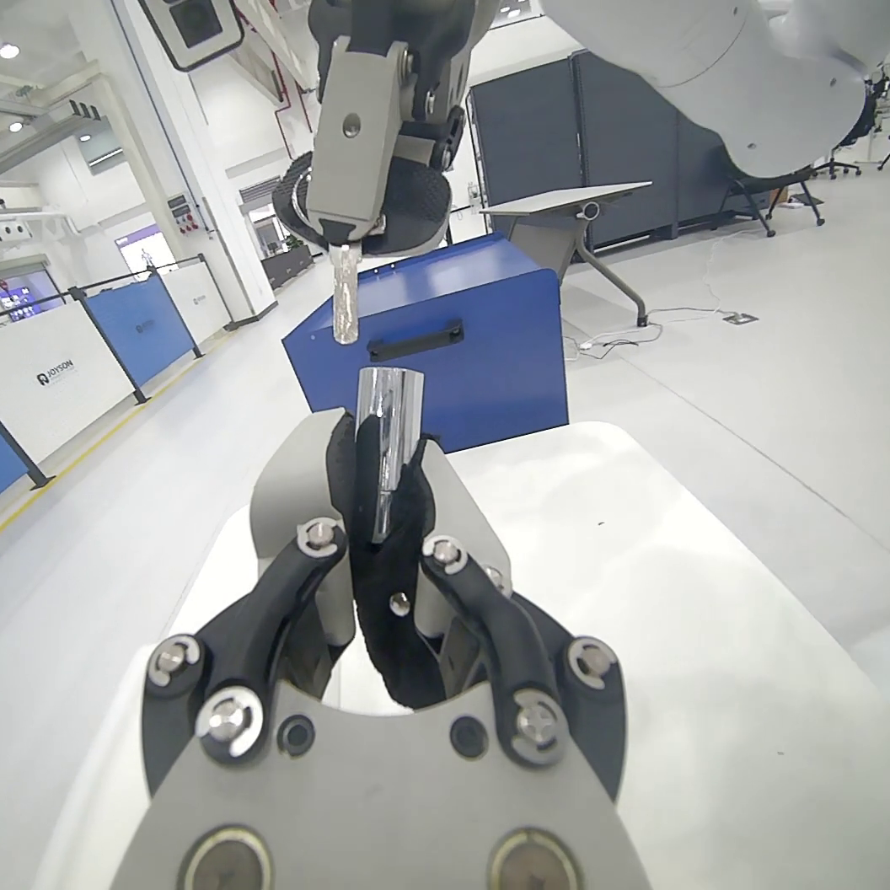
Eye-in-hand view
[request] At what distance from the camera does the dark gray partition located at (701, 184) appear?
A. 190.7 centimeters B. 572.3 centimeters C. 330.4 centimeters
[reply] C.
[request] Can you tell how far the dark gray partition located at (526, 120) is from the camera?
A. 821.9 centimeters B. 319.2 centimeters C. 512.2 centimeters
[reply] B.
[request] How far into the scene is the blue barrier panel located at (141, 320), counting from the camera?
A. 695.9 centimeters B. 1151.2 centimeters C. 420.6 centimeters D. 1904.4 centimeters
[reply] C.
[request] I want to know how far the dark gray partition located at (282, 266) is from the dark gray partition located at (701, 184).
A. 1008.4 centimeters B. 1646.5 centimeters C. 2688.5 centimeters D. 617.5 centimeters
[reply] D.
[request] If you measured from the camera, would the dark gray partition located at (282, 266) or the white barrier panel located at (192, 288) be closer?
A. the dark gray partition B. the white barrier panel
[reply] B.
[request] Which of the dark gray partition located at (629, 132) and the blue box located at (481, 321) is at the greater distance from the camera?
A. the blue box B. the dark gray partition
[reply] B.
